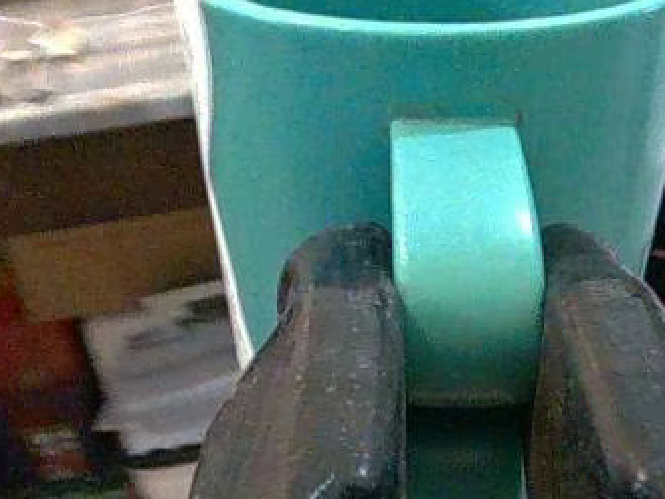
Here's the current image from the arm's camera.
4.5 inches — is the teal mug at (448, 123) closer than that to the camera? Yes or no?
Yes

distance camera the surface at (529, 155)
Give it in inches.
3.7 inches

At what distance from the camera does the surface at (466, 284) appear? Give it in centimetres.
7.6 centimetres

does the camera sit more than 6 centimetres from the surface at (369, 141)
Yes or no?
Yes

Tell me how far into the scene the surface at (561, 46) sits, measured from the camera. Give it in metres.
0.087 metres

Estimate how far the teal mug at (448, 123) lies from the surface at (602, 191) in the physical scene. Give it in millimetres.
27 millimetres

